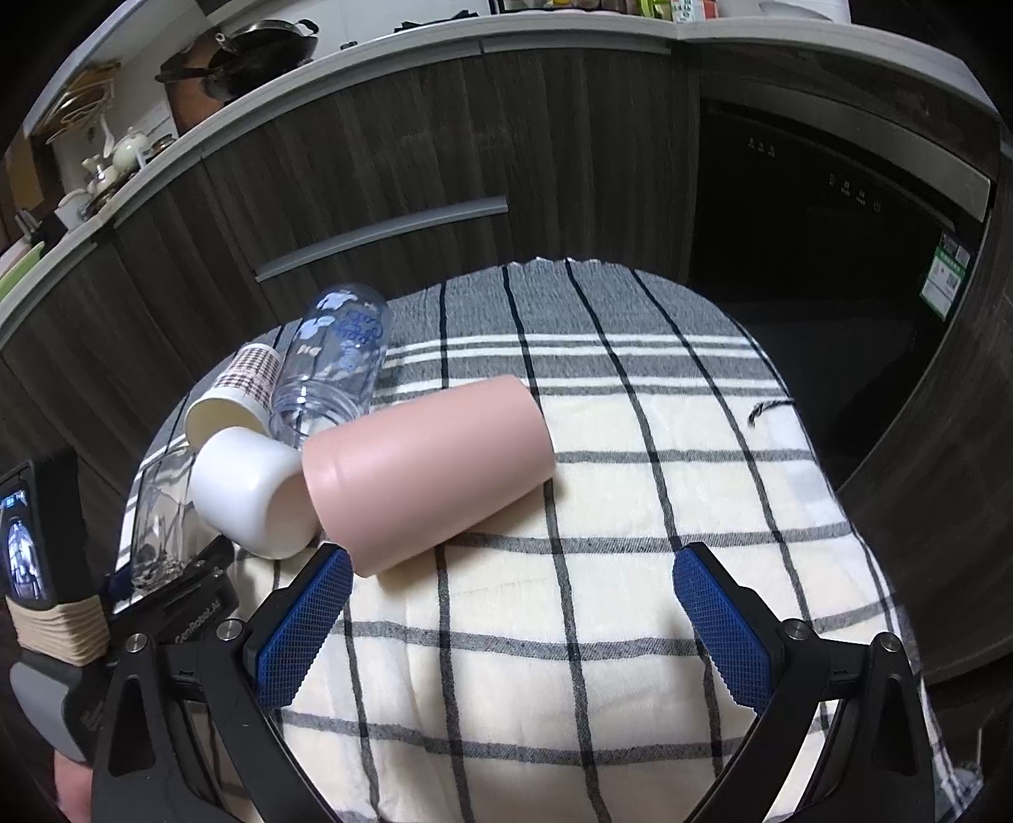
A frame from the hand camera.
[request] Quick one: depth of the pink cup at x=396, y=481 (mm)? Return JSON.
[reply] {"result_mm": 154}
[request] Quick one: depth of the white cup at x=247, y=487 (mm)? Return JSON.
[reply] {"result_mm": 163}
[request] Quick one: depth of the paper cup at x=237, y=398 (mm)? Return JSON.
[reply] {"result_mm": 206}
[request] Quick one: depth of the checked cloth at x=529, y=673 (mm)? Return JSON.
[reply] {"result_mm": 151}
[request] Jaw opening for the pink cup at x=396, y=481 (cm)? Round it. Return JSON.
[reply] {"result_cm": 6}
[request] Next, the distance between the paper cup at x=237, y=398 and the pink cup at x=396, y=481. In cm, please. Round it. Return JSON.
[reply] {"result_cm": 15}
